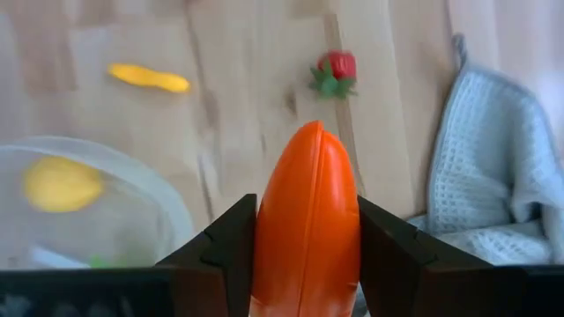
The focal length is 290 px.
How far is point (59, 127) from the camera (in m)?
0.235
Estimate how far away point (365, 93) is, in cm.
24.2
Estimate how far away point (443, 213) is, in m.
0.241
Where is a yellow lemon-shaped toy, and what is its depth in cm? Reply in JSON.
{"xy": [63, 184], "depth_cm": 19.6}
